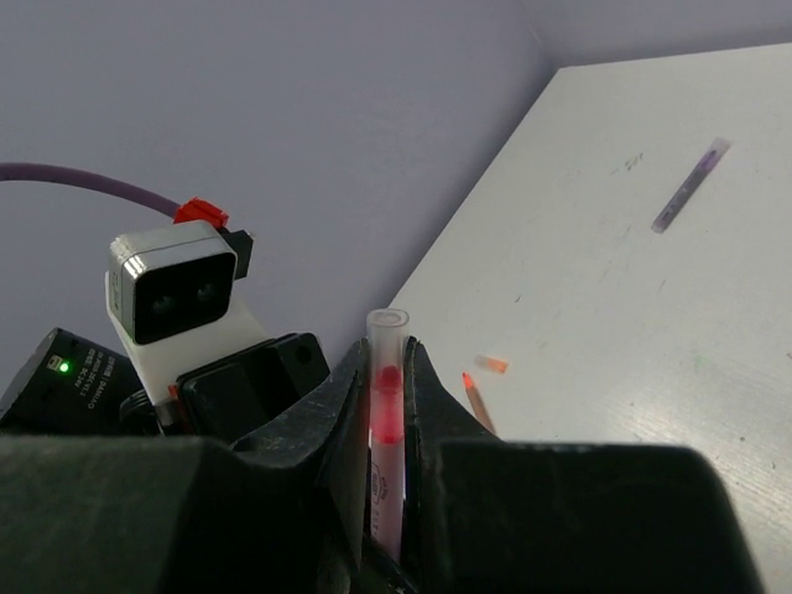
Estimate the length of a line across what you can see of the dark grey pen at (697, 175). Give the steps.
True span: about 12.6 cm
Edge pixels: (654, 231), (725, 139)
Apparent span = sqrt((725 - 654)^2 + (231 - 139)^2) = 116 px
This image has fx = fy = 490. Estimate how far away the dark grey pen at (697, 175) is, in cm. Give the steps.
Depth = focal length * true span / apparent span = 490 * 12.6 / 116 = 53.2 cm
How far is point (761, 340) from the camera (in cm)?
39.4
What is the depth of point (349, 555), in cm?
9.5
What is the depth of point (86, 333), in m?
0.598
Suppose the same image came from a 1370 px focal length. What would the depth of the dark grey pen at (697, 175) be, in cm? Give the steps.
Depth = focal length * true span / apparent span = 1370 * 12.6 / 116 = 148.8 cm
